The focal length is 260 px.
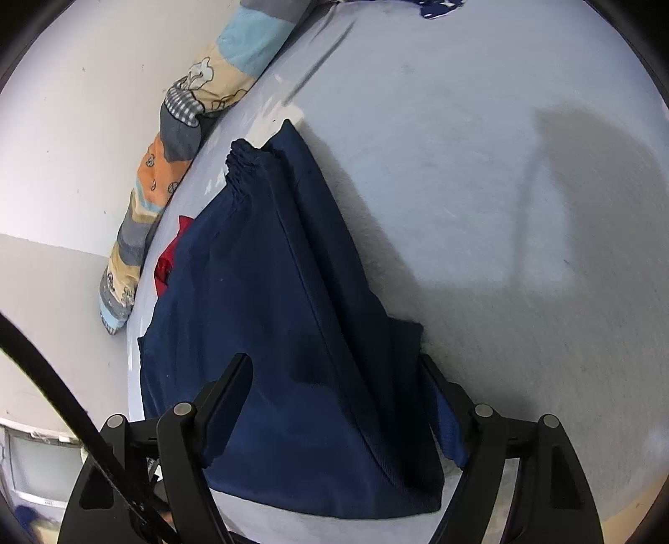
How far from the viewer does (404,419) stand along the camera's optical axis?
0.10 meters

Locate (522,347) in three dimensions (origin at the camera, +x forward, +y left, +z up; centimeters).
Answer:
(8.1, -7.9, -2.4)

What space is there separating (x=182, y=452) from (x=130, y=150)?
133.1 centimetres

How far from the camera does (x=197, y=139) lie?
0.46 meters

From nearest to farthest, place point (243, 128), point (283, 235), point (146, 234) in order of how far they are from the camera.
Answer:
1. point (283, 235)
2. point (243, 128)
3. point (146, 234)

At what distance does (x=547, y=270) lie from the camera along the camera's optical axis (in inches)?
3.06

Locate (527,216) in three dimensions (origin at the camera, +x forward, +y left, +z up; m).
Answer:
(0.085, -0.087, 0.032)

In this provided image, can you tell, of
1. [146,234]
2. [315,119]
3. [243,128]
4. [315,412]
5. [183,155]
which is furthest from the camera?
[146,234]

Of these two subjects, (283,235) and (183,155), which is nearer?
(283,235)

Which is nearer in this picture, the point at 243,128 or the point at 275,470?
the point at 275,470

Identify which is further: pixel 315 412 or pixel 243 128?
pixel 243 128

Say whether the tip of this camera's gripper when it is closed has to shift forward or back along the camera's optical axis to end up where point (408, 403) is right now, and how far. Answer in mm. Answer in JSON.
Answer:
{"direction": "back", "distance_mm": 26}

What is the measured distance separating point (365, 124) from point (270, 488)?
27.2 cm

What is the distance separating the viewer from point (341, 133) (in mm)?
171

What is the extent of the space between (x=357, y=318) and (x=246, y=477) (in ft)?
0.54

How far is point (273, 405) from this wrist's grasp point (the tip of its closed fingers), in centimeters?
5.3

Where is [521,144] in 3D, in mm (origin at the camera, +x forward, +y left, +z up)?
(86, -95, 71)

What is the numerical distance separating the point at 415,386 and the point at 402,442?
0.03m

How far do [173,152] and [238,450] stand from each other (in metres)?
0.61

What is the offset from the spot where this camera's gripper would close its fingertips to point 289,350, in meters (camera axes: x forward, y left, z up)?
(0.014, 0.024, 0.001)

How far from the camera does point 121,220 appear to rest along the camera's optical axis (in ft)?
3.46

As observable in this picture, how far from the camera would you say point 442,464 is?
0.09 meters

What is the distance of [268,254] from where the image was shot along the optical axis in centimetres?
17.1

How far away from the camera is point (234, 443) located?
16.9 cm

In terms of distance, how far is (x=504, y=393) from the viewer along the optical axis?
82 mm

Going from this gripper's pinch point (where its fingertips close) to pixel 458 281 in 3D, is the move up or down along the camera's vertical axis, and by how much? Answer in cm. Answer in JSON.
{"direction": "up", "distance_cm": 3.9}

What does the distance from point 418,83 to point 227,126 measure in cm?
40.8
